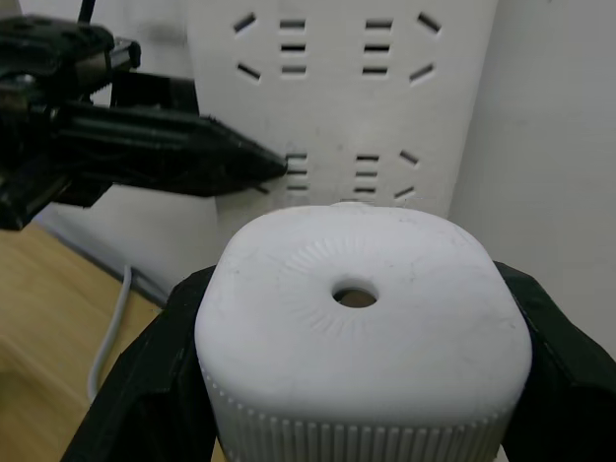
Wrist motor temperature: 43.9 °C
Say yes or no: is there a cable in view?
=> Yes, there is.
How much distance separates the camera from the spot at pixel (381, 362) in centimetres? Answer in a sentence.
=> The distance between the camera and the spot at pixel (381, 362) comes out to 5.8 cm.
The spot at pixel (463, 305) and the spot at pixel (198, 170): which of them is farther from the lens? Answer in a sentence.
=> Of the pair the spot at pixel (463, 305) and the spot at pixel (198, 170), the one farther out is the spot at pixel (198, 170).
How far is the spot seen at (364, 333) located from the spot at pixel (18, 395) in centimetres? Answer in a sentence.
=> The spot at pixel (18, 395) lies at a distance from the spot seen at (364, 333) of about 39.3 cm.
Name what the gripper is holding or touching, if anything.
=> a white plastic object with a hole
Please tell me the depth of the spot seen at (364, 333) as seen from the camera. Report lengths in centimetres. Answer in a sentence.
=> Relative to the camera, the spot seen at (364, 333) sits at a depth of 6.2 cm.
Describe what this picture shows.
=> A white, rounded plastic object with a hole in its top and ribbed sides sits between black gripper fingers, with a slotted white panel and another black gripper behind it.
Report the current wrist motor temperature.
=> 43.9 °C
